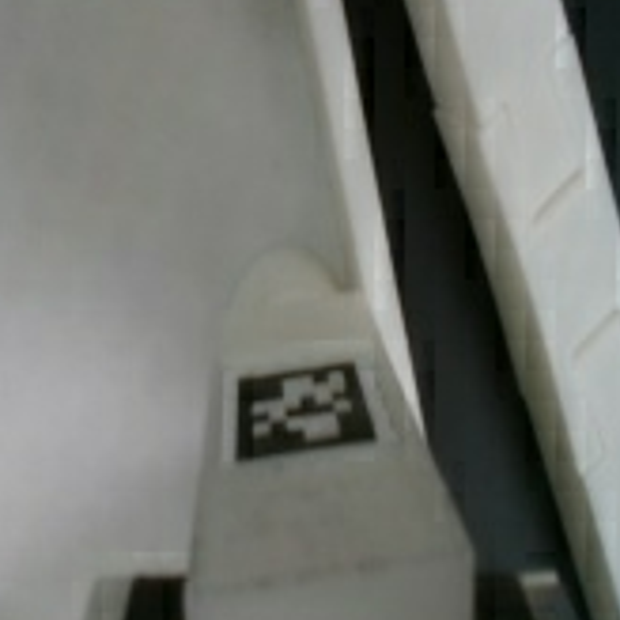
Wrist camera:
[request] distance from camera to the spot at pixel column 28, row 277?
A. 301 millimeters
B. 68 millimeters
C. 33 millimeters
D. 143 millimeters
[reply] D
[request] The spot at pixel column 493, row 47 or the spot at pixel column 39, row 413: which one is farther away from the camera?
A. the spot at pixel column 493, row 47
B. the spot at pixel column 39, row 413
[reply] B
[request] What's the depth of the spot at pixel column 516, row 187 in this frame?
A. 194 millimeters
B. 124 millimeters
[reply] B
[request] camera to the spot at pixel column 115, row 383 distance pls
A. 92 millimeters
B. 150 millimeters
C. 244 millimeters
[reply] B
